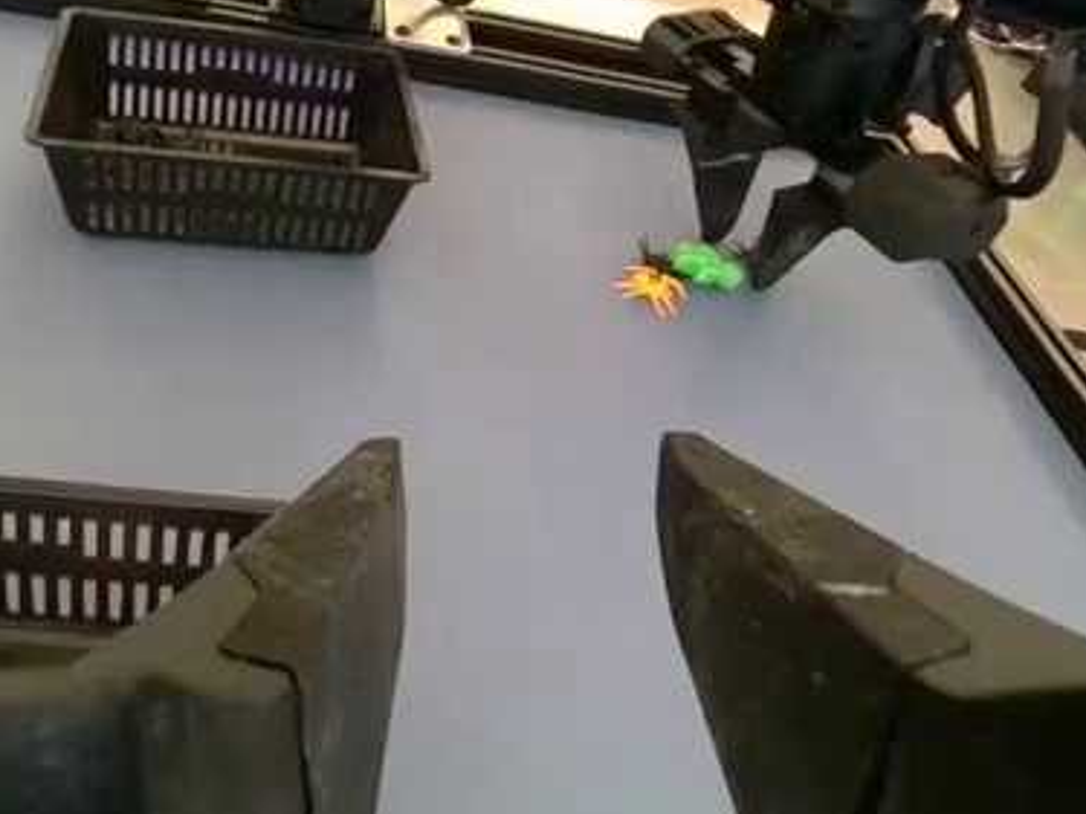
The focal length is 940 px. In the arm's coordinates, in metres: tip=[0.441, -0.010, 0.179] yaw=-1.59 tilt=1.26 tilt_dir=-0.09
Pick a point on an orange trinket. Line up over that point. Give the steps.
Orange trinket: at (650, 282)
Going straight down, the gripper lands: below the picture
Error right in the picture ≈ 0.130 m
Error up in the picture ≈ 0.294 m
Picture right, in the arm's axes = (cos(yaw), sin(yaw)) = (cos(-1.59), sin(-1.59)) = (-0.019, -1.000)
Picture up, in the arm's axes = (-sin(yaw), cos(yaw)) = (1.000, -0.019)
Move = error right × picture right + error up × picture up = 0.130 × (-0.019, -1.000) + 0.294 × (1.000, -0.019) = (0.292, -0.136) m
New position = tip + move = (0.441, -0.010) + (0.292, -0.136) = (0.733, -0.146) m
Distance to move = √(0.292² + (-0.136)²) = 0.322 m
Already lined up (within 0.02 m)? 0.322 ≥ 0.02, so no
